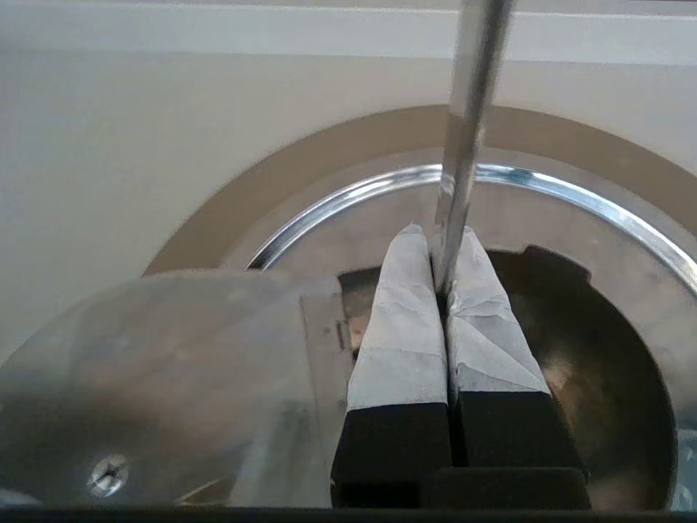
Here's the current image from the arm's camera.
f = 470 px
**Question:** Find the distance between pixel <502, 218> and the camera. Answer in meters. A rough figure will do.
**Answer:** 0.22

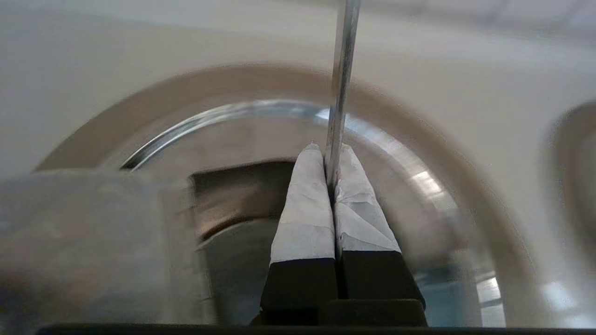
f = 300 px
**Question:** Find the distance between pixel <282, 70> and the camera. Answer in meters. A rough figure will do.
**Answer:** 0.26

